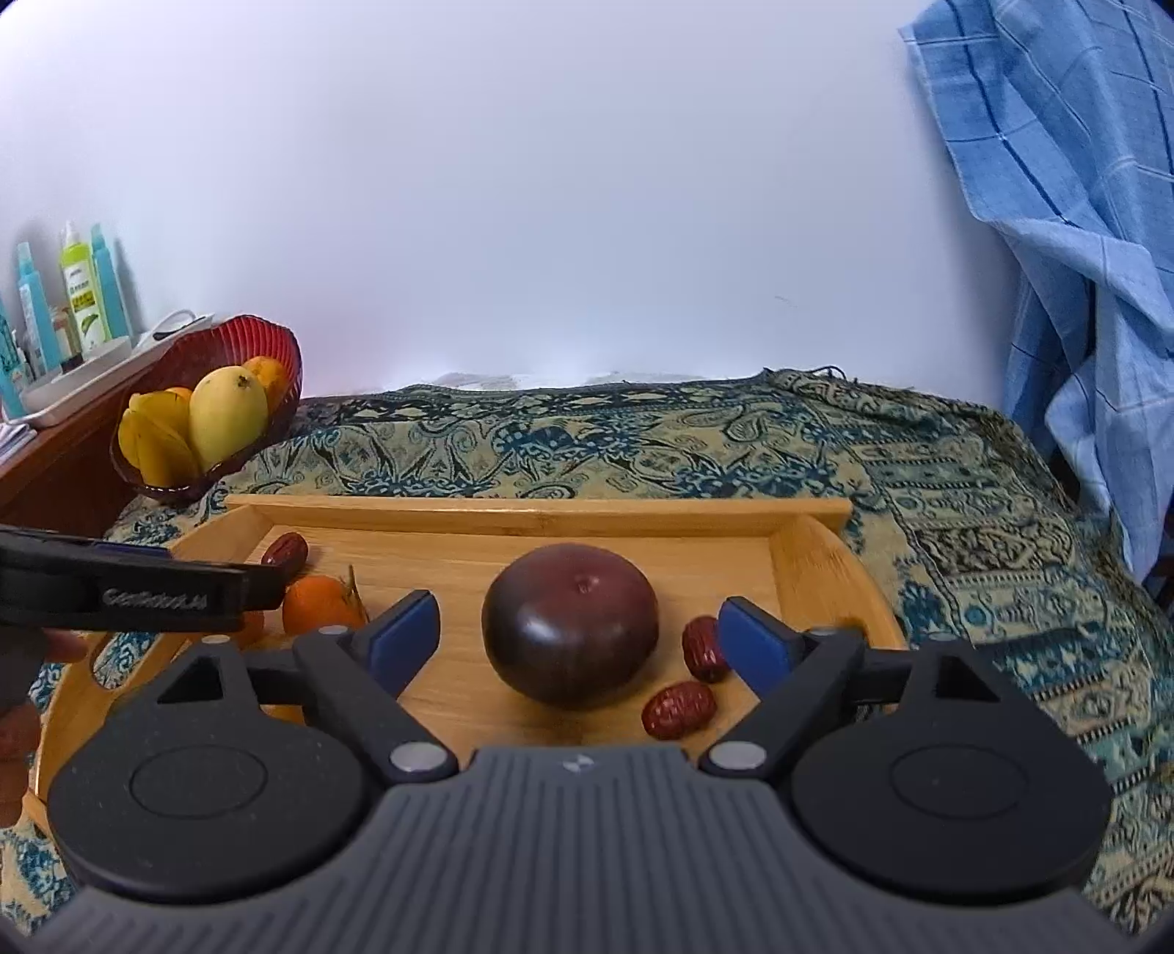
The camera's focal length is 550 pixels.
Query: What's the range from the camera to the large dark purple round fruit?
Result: ~180 mm
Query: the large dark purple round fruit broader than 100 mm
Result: Nope
